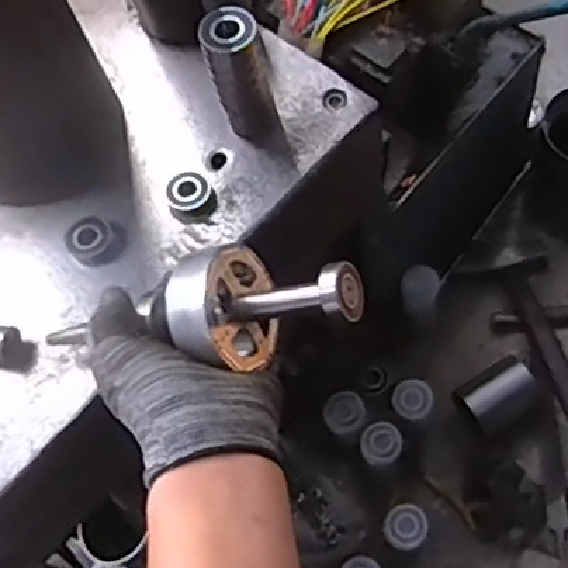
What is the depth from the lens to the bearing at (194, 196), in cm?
58.8
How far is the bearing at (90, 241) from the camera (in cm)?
57.4
